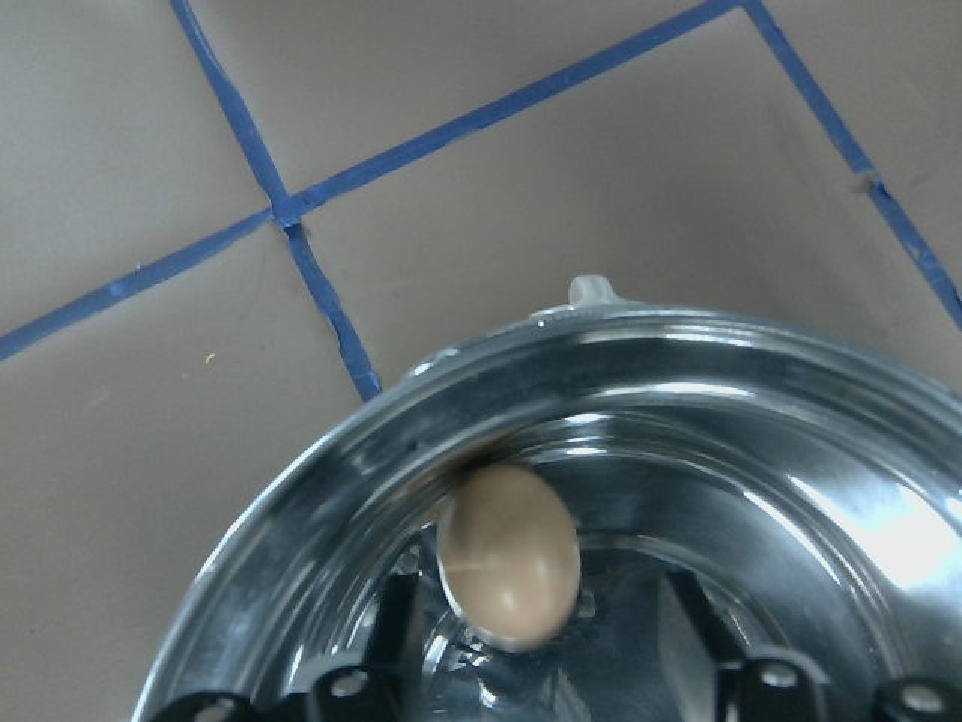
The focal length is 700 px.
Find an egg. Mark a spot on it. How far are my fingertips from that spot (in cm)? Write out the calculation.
Where the fingertips would meet: at (538, 613), depth ≈ 16.0 cm
Egg: at (508, 557), depth ≈ 20.5 cm
Ahead = object depth − fingertip depth = 20.5 − 16.0 = 4.5 cm
Right of the fingertips ≈ -0.6 cm
Down from the fingertips ≈ 0.0 cm
Straight-line distance = √(ahead² + right² + down²) = √(4.5² + (-0.6)² + 0.0²) = 4.5 cm
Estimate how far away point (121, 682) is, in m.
0.266
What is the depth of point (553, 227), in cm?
30.6
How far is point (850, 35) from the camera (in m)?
0.328
